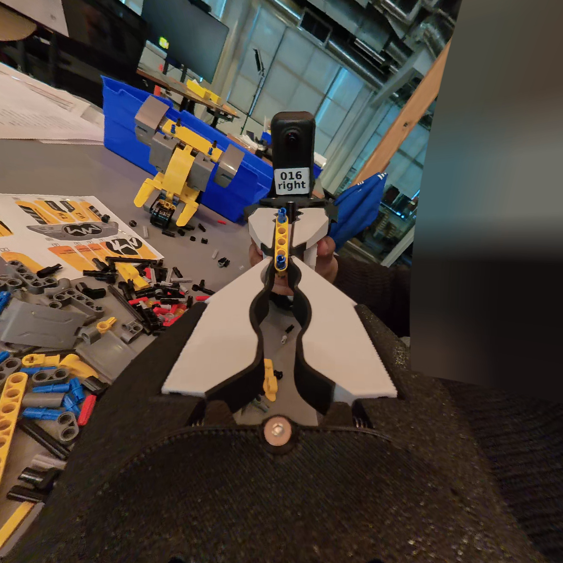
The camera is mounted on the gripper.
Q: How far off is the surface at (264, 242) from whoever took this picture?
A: 15.2 centimetres
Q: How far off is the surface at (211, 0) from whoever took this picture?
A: 453.2 centimetres
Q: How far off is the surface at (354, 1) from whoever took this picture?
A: 346.1 centimetres
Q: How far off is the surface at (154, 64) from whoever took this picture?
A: 466.3 centimetres
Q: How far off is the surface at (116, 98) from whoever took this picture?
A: 37.3 centimetres
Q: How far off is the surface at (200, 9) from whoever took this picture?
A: 388.5 centimetres
